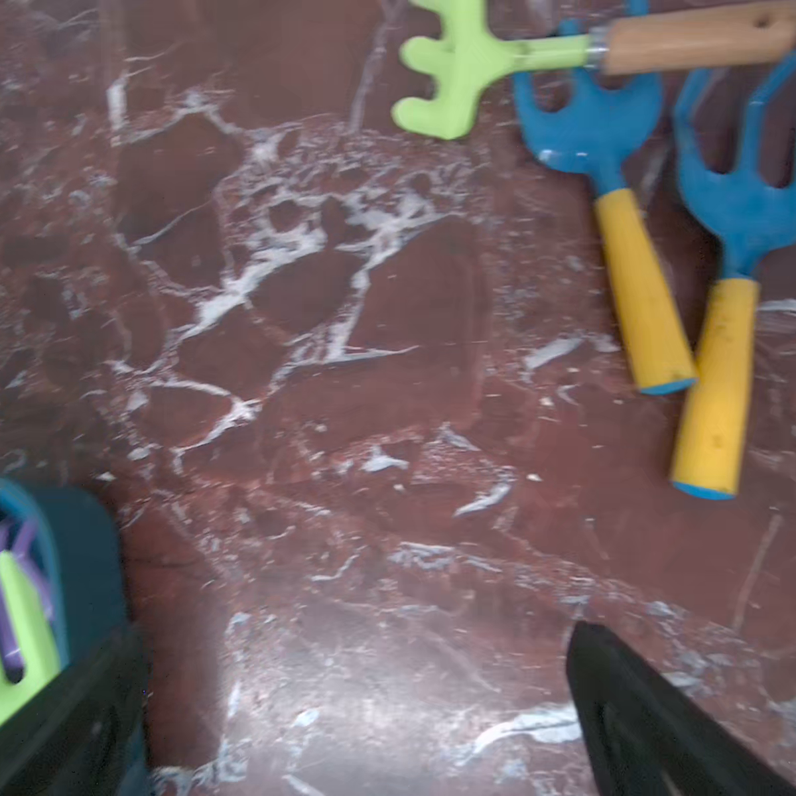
How far above or below the gripper's pointing line is the blue fork at (590, 138) in the wrist camera image? 0.094 m up
Along the gripper's axis, how far is the blue fork at (590, 138) ahead of the jaws? 0.220 m
From the jaws, how far left or right is the blue fork at (590, 138)? 0.129 m right
